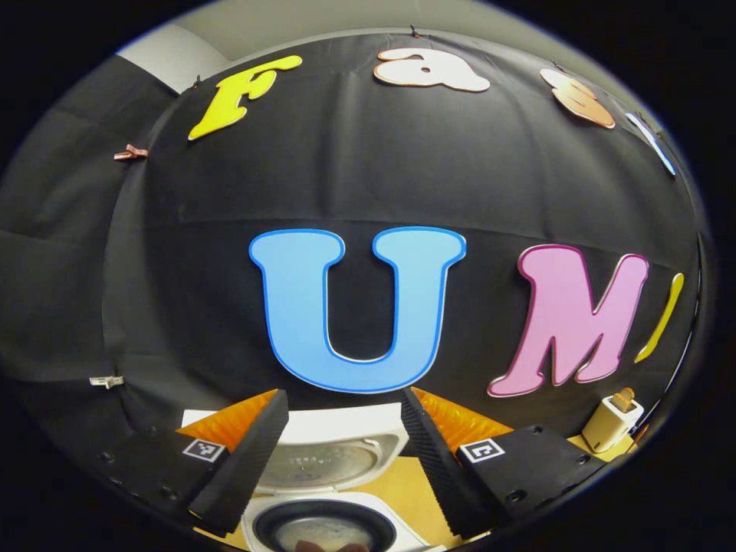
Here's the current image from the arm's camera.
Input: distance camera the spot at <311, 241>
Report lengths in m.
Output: 0.359 m.
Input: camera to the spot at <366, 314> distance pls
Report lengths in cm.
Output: 36.4 cm.
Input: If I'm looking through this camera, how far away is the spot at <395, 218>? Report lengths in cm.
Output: 34.2 cm.
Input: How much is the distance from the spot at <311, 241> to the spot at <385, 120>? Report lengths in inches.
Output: 10.4 in.
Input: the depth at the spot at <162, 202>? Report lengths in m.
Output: 0.405 m.
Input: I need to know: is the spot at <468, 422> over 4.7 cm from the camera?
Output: Yes.
